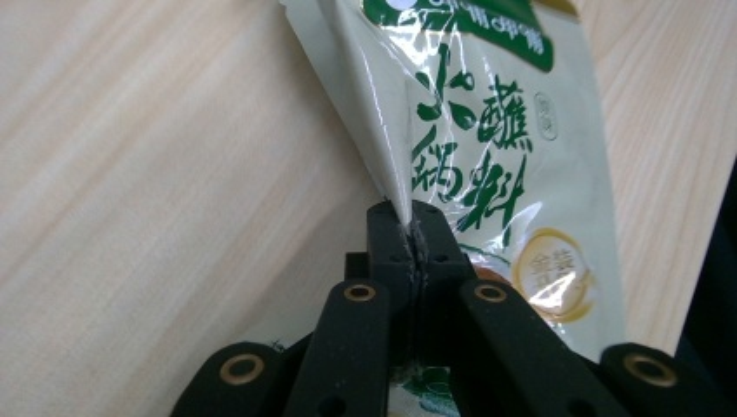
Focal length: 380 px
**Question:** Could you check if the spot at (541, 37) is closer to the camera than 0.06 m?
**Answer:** no

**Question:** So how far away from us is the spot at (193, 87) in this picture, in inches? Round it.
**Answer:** 5 in

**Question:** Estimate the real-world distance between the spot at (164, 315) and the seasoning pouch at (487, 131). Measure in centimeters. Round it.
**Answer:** 11 cm

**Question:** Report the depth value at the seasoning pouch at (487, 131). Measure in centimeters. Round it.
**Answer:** 11 cm

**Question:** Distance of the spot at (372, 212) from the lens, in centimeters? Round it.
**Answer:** 10 cm

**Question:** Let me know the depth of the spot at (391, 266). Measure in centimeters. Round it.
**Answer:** 8 cm

